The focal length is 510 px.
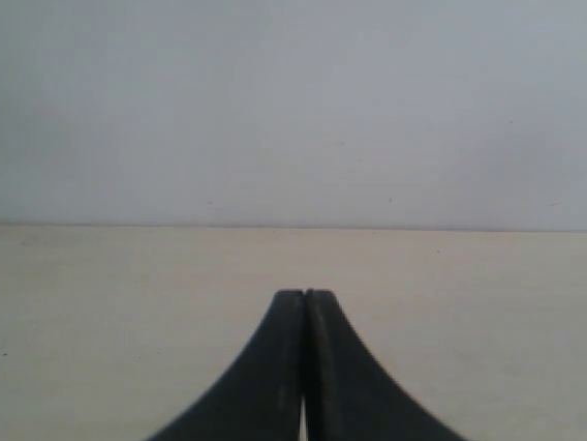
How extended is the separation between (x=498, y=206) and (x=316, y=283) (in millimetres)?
306

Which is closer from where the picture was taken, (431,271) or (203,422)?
(203,422)

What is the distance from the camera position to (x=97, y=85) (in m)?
0.596

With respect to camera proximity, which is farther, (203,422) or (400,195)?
(400,195)

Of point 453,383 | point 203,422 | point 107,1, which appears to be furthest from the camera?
point 107,1

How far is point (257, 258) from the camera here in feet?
2.076

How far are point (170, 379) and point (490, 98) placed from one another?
1.605 feet

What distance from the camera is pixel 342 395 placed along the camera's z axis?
7.5cm

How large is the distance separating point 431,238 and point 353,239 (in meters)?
0.111

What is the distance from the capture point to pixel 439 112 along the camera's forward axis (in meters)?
0.634

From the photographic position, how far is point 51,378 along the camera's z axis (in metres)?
0.436

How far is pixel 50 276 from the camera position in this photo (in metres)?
0.576

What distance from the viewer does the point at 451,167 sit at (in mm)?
677

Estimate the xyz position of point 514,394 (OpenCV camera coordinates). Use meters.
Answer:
(0.186, 0.146, 0.439)

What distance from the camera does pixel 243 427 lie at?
0.067 meters

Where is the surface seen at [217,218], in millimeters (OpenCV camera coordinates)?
(-104, -2, 702)

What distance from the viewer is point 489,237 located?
72.1 centimetres

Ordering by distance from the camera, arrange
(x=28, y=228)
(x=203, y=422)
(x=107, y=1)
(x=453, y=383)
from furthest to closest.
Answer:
(x=28, y=228) → (x=107, y=1) → (x=453, y=383) → (x=203, y=422)

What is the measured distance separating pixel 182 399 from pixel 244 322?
0.361ft

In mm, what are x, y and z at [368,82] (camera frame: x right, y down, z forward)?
(91, -168, 610)

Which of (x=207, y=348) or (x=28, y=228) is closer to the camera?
(x=207, y=348)

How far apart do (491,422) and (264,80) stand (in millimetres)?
423

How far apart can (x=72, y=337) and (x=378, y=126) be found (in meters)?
0.416
